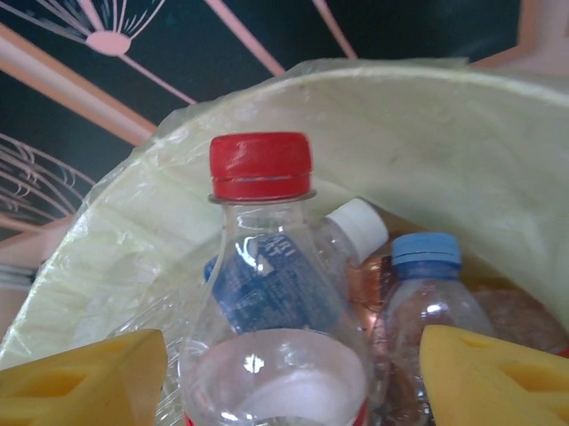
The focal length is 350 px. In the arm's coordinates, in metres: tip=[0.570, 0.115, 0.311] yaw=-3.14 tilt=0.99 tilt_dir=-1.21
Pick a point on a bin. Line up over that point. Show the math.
Bin: at (427, 160)
Spot straight below the gripper: (298, 346)
Offset right in the picture ~ 0.040 m
Offset up in the picture ~ 0.064 m
Picture right, in the arm's axes = (cos(yaw), sin(yaw)) = (cos(-3.14), sin(-3.14)) = (-1.000, -0.002)
Picture up, in the arm's axes = (-sin(yaw), cos(yaw)) = (0.002, -1.000)
Move = offset right * picture right + offset up * picture up = 0.040 * (-1.000, -0.002) + 0.064 * (0.002, -1.000) = (-0.040, -0.064) m
New position = tip + move = (0.570, 0.115) + (-0.040, -0.064) = (0.530, 0.051) m
Distance to move = sqrt((-0.040)**2 + (-0.064)**2) = 0.075 m
Lined up before the move (within 0.02 m)? 0.075 >= 0.02, so no
